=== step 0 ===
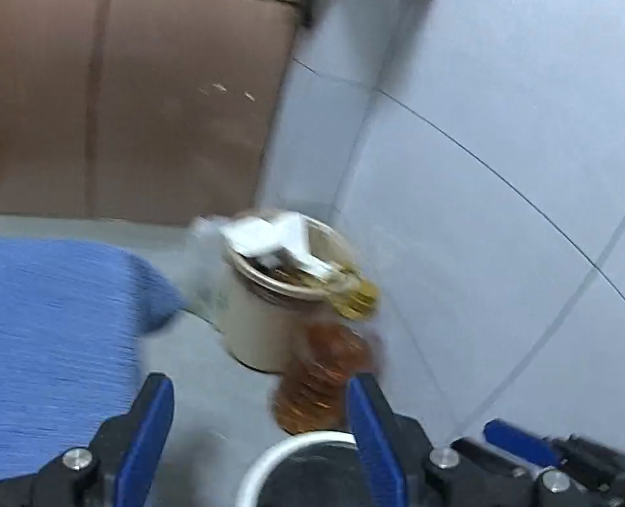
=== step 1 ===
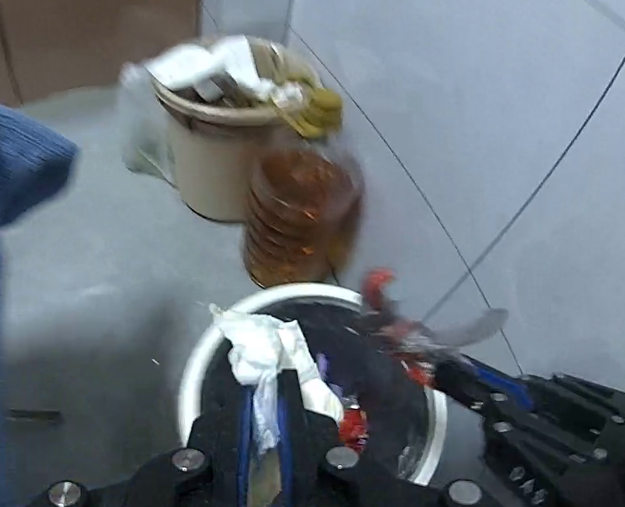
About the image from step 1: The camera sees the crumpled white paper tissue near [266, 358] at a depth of 4.9 inches.
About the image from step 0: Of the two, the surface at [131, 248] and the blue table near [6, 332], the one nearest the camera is the blue table near [6, 332].
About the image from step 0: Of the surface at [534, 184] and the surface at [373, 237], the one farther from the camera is the surface at [373, 237].
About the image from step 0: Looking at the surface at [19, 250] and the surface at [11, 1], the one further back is the surface at [11, 1].
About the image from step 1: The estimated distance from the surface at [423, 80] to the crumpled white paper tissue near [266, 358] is 15.7 inches.
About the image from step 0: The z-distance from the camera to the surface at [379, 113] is 31.1 inches.
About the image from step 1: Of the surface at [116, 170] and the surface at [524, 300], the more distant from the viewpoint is the surface at [116, 170].
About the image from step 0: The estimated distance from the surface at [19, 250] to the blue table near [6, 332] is 4.3 inches.
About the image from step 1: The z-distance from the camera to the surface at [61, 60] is 27.8 inches.
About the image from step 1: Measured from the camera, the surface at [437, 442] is 12.8 inches away.
